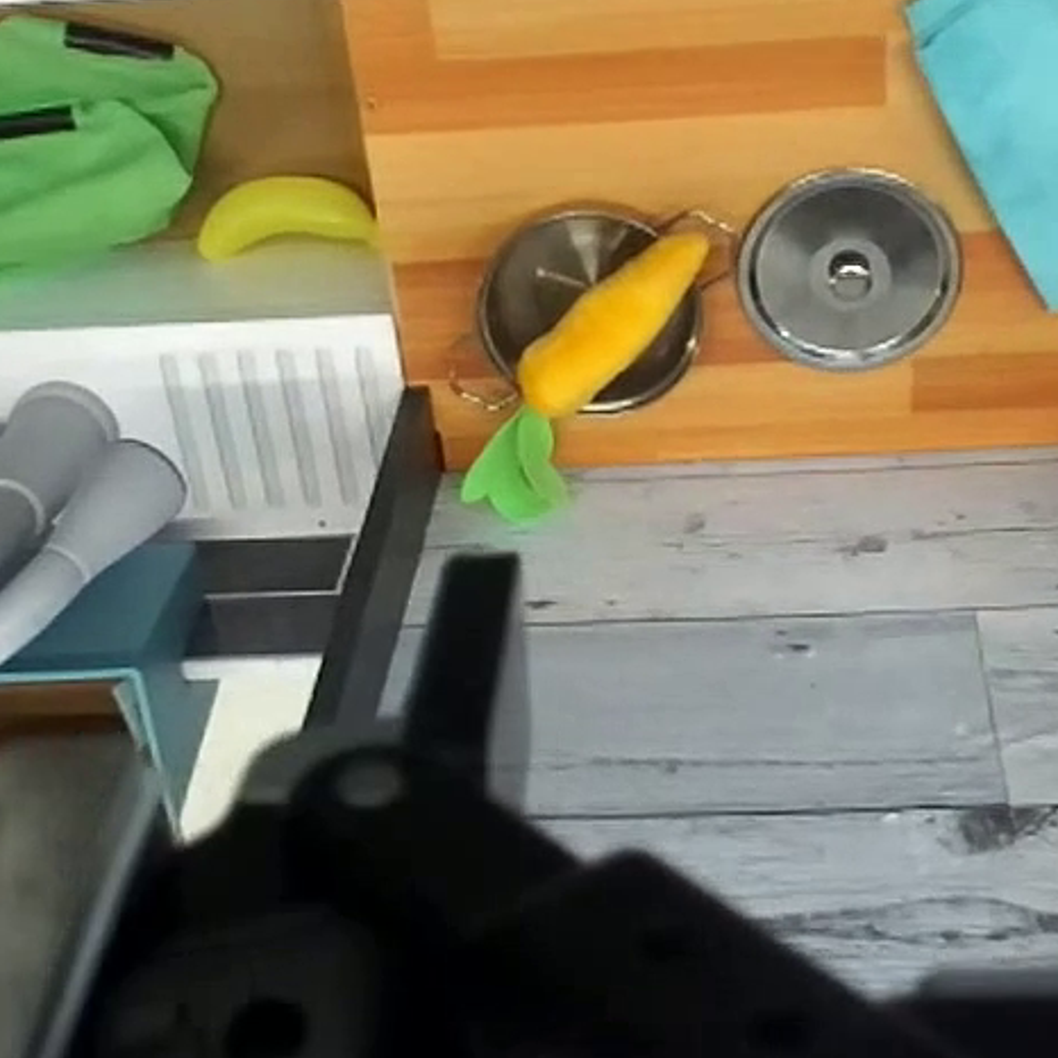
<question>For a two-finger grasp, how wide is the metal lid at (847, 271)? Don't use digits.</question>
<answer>ten centimetres</answer>
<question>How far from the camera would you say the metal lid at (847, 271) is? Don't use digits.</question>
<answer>seventy-two centimetres</answer>
